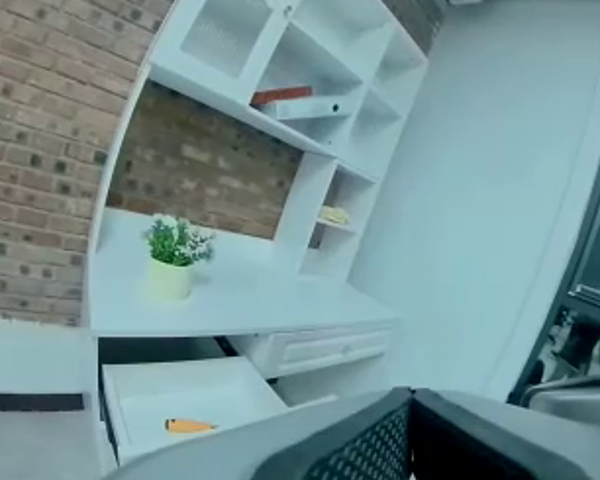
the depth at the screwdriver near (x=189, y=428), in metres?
Around 0.600 metres
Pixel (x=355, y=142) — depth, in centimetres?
Around 139.7 centimetres
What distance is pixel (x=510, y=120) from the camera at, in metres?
Around 1.115 metres
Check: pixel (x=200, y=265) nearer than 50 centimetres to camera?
No
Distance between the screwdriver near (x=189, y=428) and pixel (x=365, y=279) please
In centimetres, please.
Around 119.1 centimetres
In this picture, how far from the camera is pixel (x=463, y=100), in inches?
Around 52.3 inches
